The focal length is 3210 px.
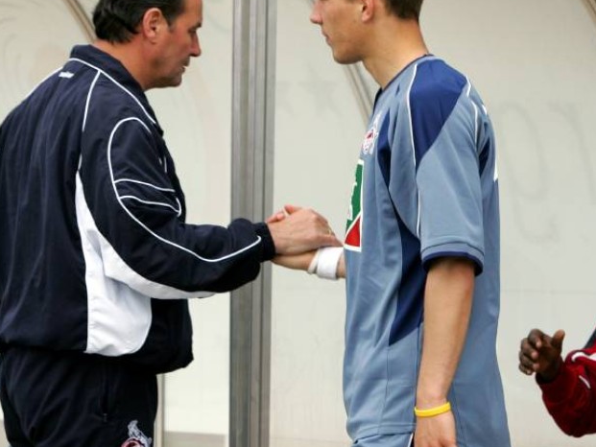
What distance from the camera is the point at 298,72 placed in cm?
1082

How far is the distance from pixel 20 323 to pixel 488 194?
1498 millimetres

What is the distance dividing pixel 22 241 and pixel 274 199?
2.61 metres

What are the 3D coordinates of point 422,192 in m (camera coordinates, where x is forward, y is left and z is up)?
(6.50, -0.25, 0.06)

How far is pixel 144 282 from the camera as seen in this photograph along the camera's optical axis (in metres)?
7.64

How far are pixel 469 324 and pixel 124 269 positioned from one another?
1.17m

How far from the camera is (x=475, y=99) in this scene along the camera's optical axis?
266 inches

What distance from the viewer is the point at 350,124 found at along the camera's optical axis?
36.7 feet

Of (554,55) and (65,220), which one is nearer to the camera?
(65,220)

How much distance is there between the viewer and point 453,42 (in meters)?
11.7

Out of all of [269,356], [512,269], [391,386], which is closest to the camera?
[391,386]

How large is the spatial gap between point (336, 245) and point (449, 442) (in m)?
2.17

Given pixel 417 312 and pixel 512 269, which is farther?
pixel 512 269

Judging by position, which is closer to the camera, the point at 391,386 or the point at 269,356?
the point at 391,386

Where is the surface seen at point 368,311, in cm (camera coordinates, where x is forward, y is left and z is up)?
(679, -15, -19)

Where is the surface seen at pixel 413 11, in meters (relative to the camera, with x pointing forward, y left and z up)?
(7.07, -0.25, 0.47)

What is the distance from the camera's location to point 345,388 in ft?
22.8

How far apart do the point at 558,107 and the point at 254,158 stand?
7.50ft

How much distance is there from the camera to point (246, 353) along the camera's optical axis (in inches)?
387

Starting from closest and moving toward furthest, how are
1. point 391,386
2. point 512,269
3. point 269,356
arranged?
point 391,386
point 269,356
point 512,269

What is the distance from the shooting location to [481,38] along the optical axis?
1169 cm

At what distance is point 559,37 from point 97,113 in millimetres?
4286

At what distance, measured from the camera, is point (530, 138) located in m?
11.8
